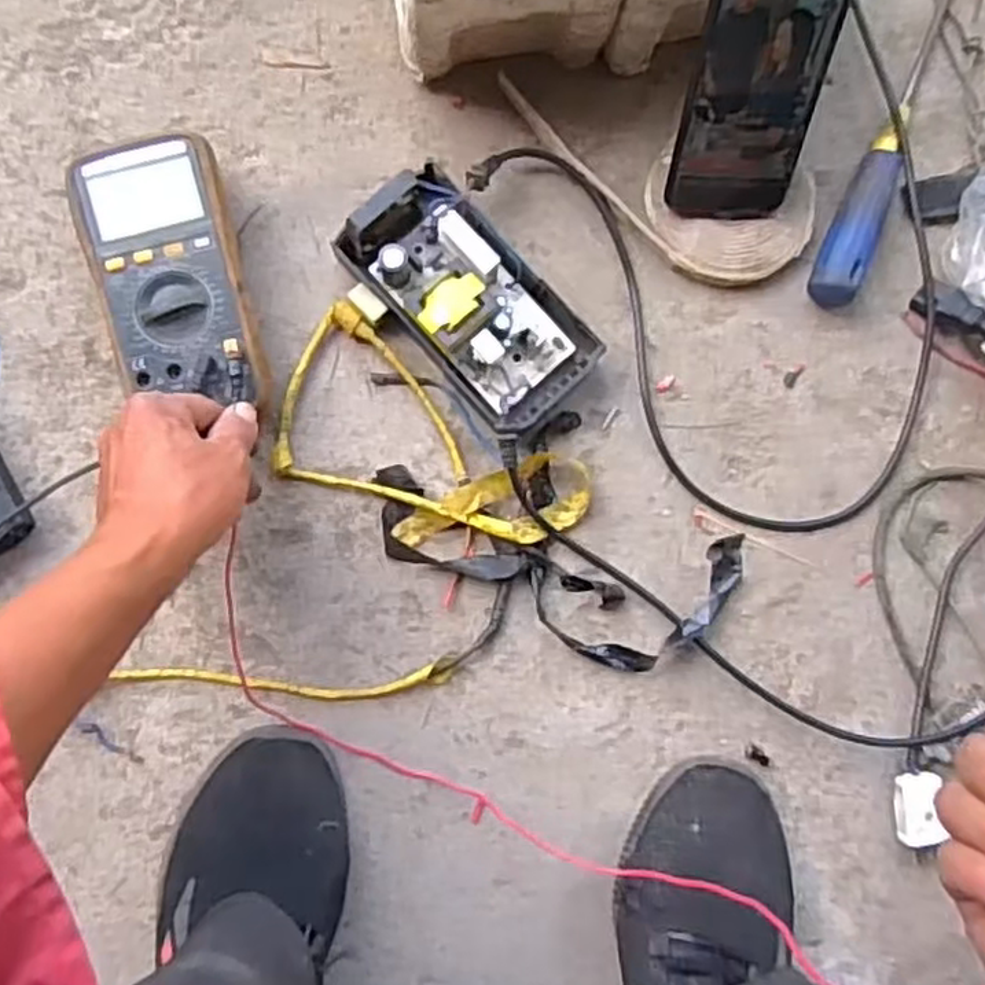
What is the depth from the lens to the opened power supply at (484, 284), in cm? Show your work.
Edges: (367, 200), (564, 410)
Real size across the line of sight ≈ 18.0 cm
Size in pixels = sqrt((564 - 367)^2 + (410 - 200)^2) = 288 px
Focal length ≈ 910 px
Depth = focal length * real size / size in pixels = 910 * 18.0 / 288 = 56.9 cm
